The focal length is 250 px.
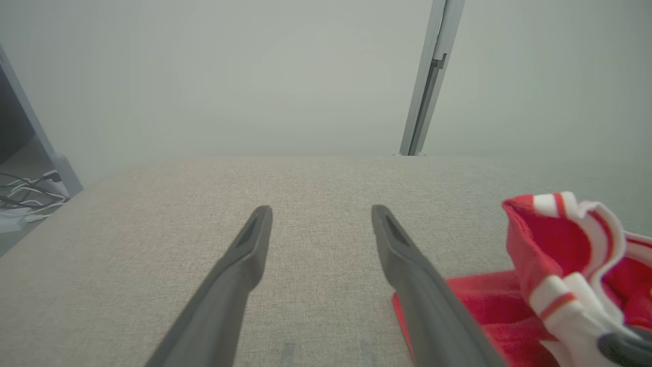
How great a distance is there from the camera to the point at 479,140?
725 millimetres

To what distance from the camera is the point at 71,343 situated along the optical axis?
15.6cm

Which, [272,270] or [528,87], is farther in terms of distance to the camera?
[528,87]

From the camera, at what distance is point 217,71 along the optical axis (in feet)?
1.895

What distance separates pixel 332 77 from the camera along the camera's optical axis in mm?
605

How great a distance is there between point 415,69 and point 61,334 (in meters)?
0.730

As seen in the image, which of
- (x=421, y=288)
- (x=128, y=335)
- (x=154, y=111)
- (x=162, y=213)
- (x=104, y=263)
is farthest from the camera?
(x=154, y=111)

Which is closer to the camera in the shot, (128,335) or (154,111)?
(128,335)

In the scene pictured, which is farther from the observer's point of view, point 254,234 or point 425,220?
point 425,220

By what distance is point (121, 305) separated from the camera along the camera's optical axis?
0.588 feet

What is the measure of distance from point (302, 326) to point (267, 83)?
57.7 centimetres

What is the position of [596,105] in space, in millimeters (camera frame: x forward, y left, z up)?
(674, -777, 256)

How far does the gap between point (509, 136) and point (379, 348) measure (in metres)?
0.801

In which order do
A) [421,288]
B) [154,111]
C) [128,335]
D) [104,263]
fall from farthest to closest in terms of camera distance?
[154,111] → [104,263] → [128,335] → [421,288]

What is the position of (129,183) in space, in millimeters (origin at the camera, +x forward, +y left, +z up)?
(322, 262, 15)

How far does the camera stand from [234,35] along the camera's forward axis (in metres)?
0.542

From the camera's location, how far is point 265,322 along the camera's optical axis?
0.172 metres

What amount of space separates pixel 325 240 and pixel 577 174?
1.453ft

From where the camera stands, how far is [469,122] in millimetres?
695

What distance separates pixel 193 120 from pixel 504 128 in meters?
0.859

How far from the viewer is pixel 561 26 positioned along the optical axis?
56.8cm

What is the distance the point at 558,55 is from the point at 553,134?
228 mm

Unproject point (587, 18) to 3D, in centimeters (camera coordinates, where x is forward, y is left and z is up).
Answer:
(55.7, -63.4, 42.9)
